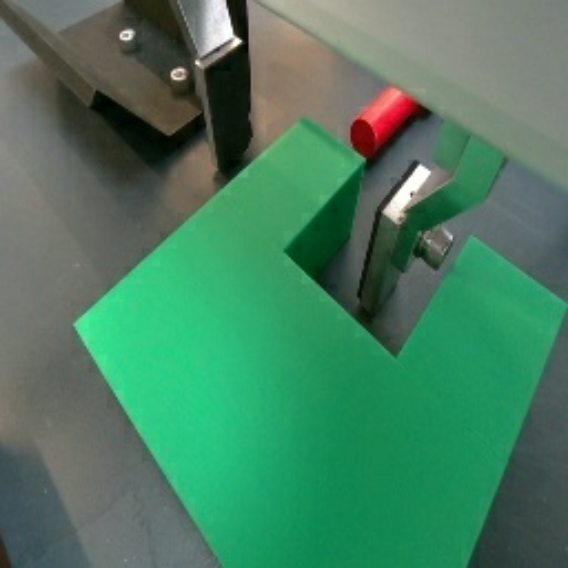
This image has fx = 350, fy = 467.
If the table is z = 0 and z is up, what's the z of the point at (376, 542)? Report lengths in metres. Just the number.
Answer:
0.030
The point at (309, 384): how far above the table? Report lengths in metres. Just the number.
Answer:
0.030
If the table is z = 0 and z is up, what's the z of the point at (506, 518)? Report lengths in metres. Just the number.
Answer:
0.000
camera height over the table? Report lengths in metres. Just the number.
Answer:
0.112
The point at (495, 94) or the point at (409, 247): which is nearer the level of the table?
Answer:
point at (409, 247)
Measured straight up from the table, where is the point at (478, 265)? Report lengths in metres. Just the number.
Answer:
0.030
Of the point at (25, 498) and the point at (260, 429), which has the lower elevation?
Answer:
point at (25, 498)
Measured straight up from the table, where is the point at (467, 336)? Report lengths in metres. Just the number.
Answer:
0.030
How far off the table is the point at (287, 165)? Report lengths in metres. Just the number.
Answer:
0.030
